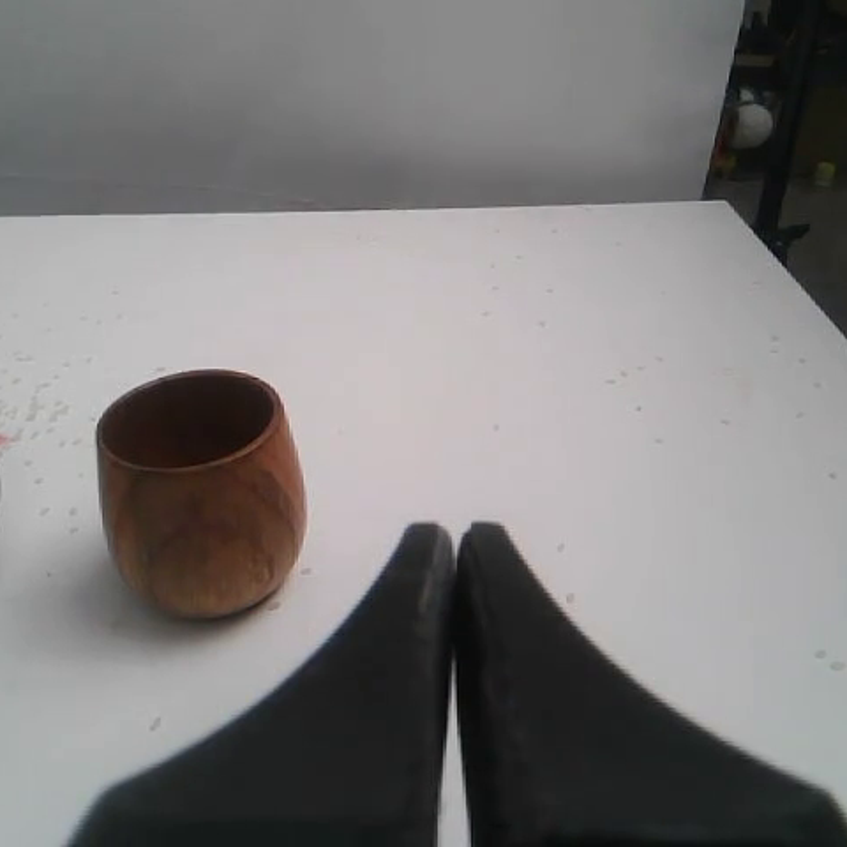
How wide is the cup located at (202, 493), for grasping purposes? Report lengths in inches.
approx. 2.9 inches
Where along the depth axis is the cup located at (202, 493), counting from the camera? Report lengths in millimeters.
approx. 309 millimeters
